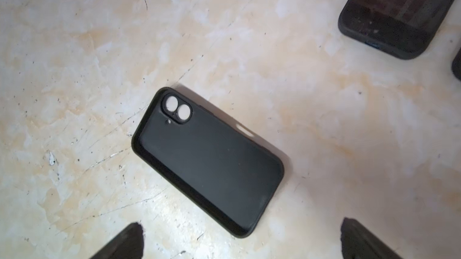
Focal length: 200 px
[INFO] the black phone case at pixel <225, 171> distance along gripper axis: 9 centimetres.
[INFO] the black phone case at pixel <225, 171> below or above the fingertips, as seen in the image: Above.
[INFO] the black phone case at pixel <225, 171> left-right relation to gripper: Left.
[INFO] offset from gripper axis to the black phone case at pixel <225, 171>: Left: 1 centimetre and down: 4 centimetres.
